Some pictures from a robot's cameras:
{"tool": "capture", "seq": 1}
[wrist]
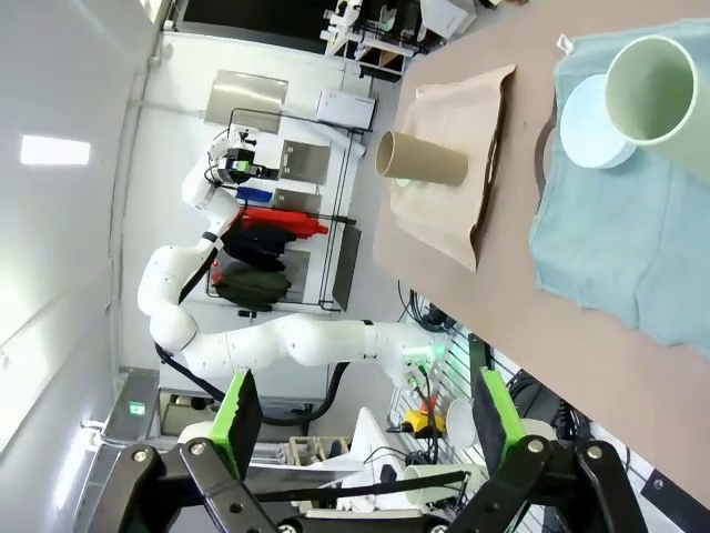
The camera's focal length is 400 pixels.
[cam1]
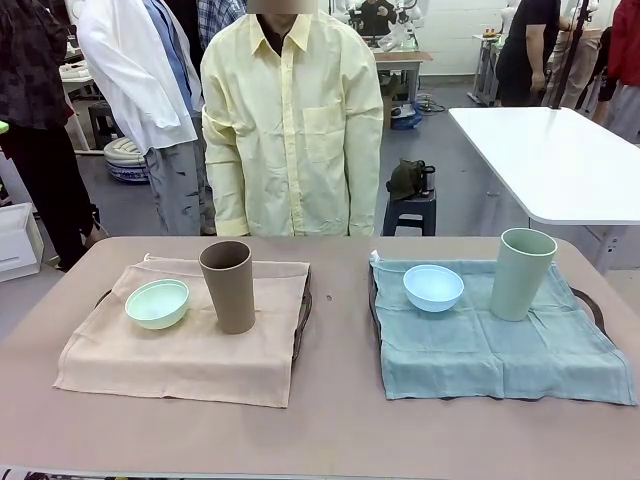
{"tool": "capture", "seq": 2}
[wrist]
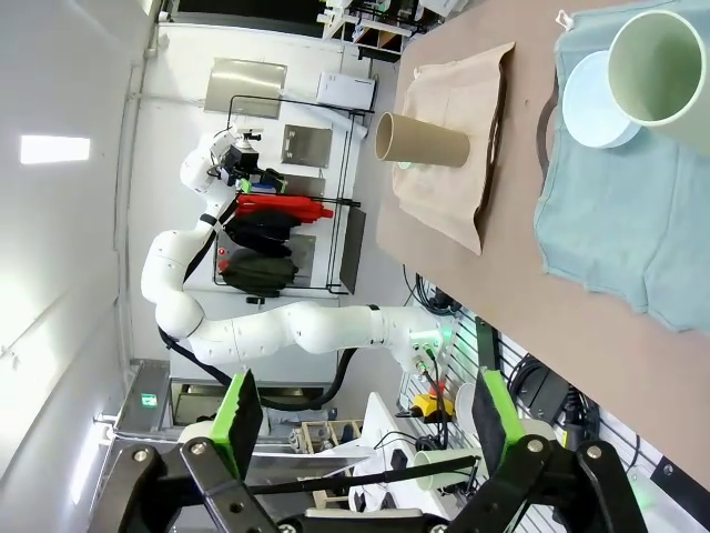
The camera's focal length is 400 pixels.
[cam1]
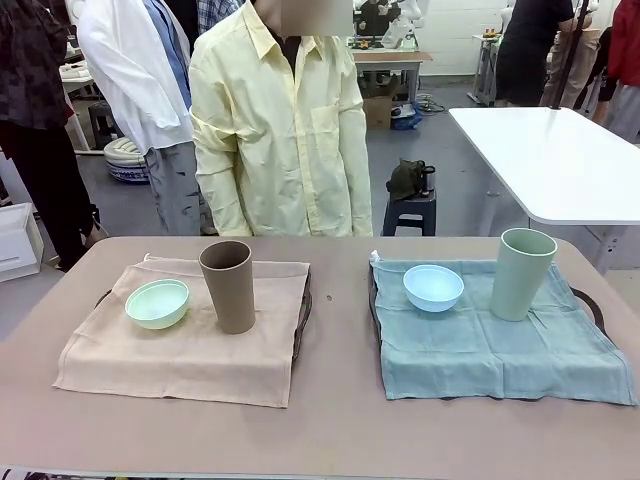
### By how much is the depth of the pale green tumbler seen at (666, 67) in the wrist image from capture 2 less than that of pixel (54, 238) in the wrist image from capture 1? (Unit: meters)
2.15 metres

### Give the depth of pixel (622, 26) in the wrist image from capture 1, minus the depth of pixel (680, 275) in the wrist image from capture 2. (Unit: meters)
0.07 metres

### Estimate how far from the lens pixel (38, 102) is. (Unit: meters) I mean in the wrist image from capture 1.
1.76 metres

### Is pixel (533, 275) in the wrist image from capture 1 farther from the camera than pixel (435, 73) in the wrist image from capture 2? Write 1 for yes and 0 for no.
0

